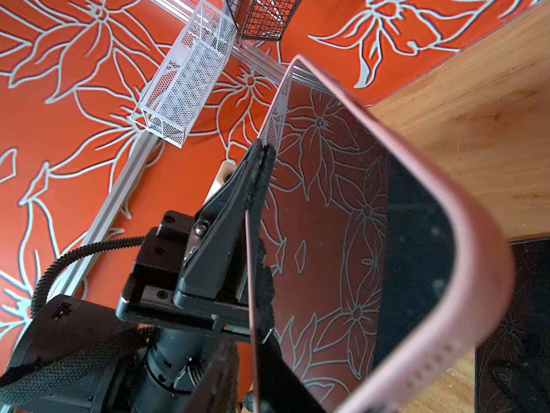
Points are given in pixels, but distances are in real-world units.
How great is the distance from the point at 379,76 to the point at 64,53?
0.697 m

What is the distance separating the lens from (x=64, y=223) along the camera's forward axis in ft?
2.010

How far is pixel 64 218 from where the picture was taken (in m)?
0.613

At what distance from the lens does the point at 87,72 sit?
0.636m

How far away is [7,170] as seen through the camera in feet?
1.927

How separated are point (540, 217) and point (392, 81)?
17.90 inches

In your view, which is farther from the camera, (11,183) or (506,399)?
(11,183)

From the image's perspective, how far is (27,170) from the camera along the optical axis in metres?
0.597

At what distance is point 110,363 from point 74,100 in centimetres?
61.0

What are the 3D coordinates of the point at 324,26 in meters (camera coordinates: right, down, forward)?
(0.105, -0.351, 0.567)

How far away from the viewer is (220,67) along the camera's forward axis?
590 millimetres

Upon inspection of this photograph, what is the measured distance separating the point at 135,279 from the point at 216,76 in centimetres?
52.2

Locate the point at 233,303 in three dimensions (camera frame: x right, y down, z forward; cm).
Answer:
(-2.5, 5.5, 18.0)

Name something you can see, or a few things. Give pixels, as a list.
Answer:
- phone case [484, 257]

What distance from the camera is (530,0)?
36.4cm

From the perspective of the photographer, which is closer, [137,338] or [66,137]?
[137,338]

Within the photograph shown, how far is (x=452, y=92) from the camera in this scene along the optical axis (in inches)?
16.72

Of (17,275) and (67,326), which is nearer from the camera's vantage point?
(67,326)
